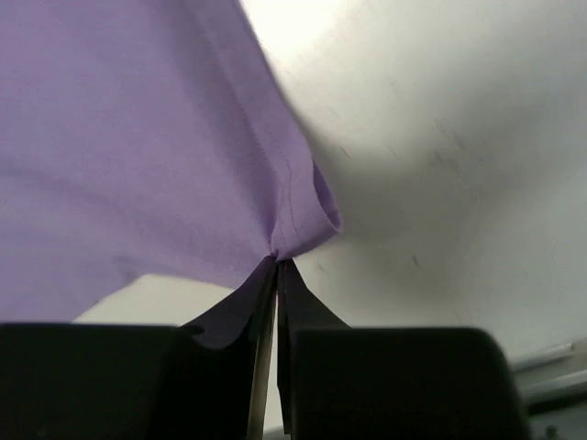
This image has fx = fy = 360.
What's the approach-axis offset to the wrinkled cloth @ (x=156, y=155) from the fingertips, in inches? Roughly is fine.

2 inches ahead.

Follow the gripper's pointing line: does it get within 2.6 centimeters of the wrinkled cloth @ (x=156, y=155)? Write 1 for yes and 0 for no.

0

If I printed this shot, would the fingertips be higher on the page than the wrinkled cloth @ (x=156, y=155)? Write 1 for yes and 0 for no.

0.

